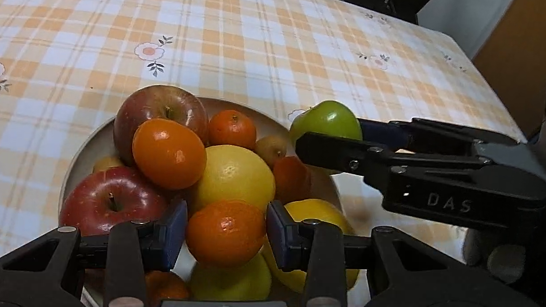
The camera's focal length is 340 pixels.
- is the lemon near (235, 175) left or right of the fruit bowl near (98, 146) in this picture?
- right
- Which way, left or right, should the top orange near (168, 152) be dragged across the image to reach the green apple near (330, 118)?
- right
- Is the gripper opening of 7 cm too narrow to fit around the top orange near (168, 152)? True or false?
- false
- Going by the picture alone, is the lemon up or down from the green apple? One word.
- down
